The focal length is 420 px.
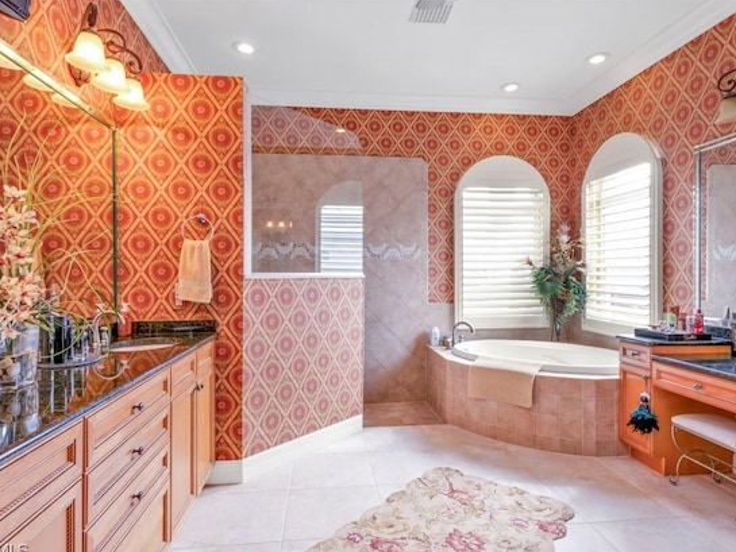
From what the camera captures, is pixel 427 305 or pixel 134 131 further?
pixel 427 305

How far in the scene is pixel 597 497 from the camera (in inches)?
95.3

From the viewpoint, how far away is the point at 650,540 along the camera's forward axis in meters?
2.03

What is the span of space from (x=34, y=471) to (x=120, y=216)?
1927 millimetres

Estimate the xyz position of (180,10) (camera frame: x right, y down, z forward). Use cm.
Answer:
(-125, -177, 281)

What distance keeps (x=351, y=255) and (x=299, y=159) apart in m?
1.05

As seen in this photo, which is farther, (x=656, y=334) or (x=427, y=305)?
(x=427, y=305)

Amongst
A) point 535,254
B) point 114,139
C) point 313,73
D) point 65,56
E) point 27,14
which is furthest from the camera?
point 535,254

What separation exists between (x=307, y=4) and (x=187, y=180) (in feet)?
4.58

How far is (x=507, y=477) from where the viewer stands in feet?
8.74

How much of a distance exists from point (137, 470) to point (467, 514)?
1636mm

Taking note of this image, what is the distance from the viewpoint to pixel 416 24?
298cm

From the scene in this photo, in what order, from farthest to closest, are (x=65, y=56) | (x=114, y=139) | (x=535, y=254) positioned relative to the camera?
(x=535, y=254)
(x=114, y=139)
(x=65, y=56)

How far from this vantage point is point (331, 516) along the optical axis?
87.8 inches

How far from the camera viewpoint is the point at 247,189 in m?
2.72

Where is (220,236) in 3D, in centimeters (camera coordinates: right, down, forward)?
(-92, -24, 263)

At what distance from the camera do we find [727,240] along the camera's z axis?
281 cm

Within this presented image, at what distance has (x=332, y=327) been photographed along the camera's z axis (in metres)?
3.25

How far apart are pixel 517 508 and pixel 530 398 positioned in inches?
36.3

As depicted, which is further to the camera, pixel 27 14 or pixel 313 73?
pixel 313 73

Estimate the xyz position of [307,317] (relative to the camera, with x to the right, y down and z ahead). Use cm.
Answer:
(-44, 31, 307)

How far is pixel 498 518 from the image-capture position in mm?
2186

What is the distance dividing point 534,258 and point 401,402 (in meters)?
2.02
